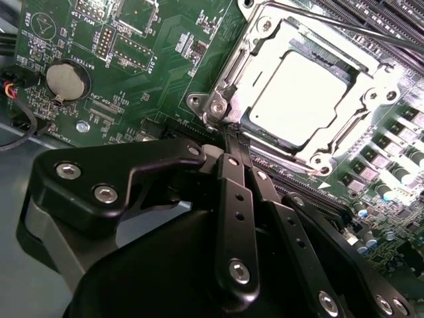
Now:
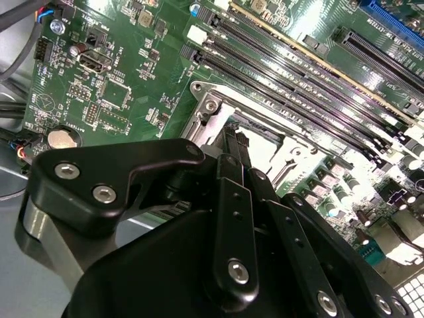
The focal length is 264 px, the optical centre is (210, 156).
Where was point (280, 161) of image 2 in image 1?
[348, 108]
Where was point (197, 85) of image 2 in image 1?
[248, 0]
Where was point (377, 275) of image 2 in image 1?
on the gripper
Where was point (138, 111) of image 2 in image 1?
[167, 38]
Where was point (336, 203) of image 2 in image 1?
[408, 168]
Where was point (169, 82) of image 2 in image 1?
out of view
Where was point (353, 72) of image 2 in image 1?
out of view
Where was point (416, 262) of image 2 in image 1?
out of view
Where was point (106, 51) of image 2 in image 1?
out of view
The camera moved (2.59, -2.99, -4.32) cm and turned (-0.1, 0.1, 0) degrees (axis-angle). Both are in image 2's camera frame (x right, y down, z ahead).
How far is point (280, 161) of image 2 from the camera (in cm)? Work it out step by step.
Match in image 1: (348, 108)
Lens distortion: small
Without the rotation = (348, 108) rotated by (0.1, -0.1, 0) degrees = (347, 108)
Shift in x = 347 - 280 = 67 px
Pixels from centre = 347 - 210 = 137 px
Depth = (focal length · move right - pixels from centre · move ahead) / shift = (264 · 2.59 - 137 · (-4.32)) / 67 = (683.76 - (-591.84)) / 67 = 1275.6 / 67 = 19.0 cm
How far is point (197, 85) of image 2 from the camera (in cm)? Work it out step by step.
Match in image 1: (248, 0)
Lens distortion: small
Without the rotation = (248, 0) rotated by (0.1, -0.1, 0) degrees = (248, -1)
Shift in y = -1 - 85 = -86 px
Pixels from centre = -1 - 156 = -157 px
Depth = (focal length · move down - pixels from centre · move ahead) / shift = (264 · (-2.99) - (-157) · (-4.32)) / (-86) = (-789.36 - 678.24) / (-86) = -1467.6 / (-86) = 17.1 cm
